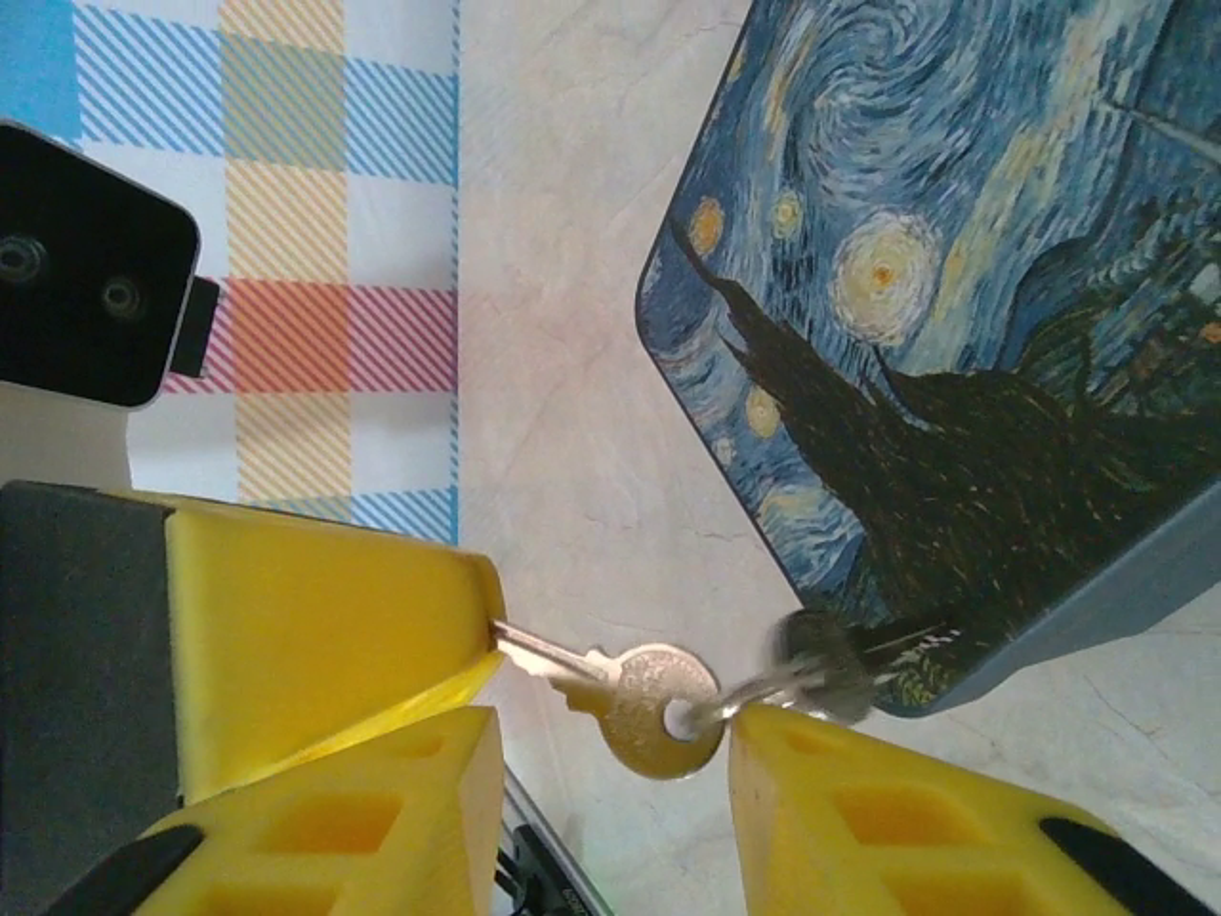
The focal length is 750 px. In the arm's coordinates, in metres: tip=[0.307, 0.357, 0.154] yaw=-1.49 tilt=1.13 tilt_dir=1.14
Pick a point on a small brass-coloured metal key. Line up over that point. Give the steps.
Small brass-coloured metal key: pixel (640, 710)
Where the gripper would land: (635, 738)
Error right in the image ≈ 0.001 m
Error up in the image ≈ 0.004 m
Image right, in the arm's axes = (cos(yaw), sin(yaw)) = (cos(-1.49), sin(-1.49)) = (0.081, -0.997)
Image up, in the arm's axes = (-sin(yaw), cos(yaw)) = (0.997, 0.081)
Move = error right × image right + error up × image up = 0.001 × (0.081, -0.997) + 0.004 × (0.997, 0.081) = (0.004, -0.001) m
New position = tip + move = (0.307, 0.357) + (0.004, -0.001) = (0.311, 0.356) m
Length of the move = √(0.004² + (-0.001)²) = 0.004 m
Lined up before moving (within 0.02 m)? 0.004 < 0.02, so yes
